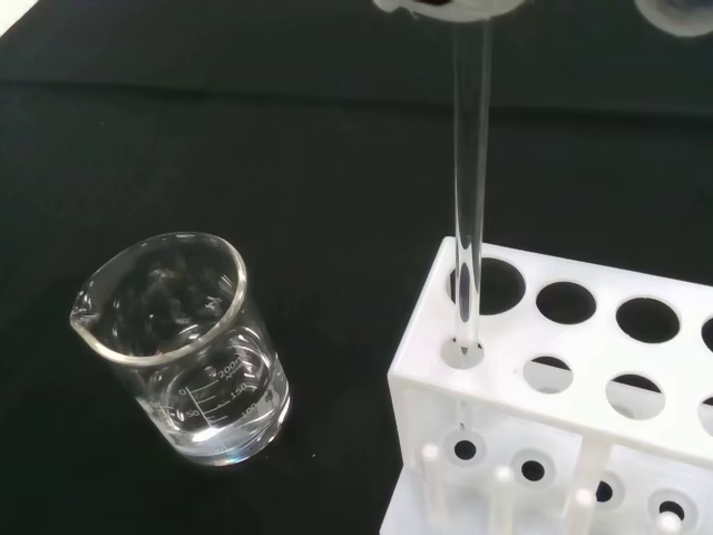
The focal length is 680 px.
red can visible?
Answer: no
Which is more close to camera, the surface at <437, 166> or the surface at <677, 234>?
Answer: Should be the surface at <677, 234>.
How far is the surface at <429, 285> away from the rack at <579, 386>? No need to be exact.
Answer: ~0.07 m
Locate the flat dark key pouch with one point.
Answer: I can't find the flat dark key pouch in this picture.
what is distance between the surface at <665, 455> and the surface at <308, 492>
No need to be exact.
Answer: The distance is about 0.16 m.
